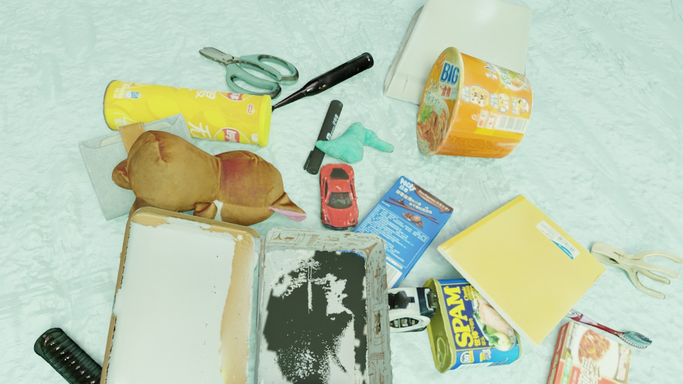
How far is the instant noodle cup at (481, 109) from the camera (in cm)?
68.0
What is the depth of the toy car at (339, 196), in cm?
64.0
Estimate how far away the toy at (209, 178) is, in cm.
57.2
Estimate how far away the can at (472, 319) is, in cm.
55.5
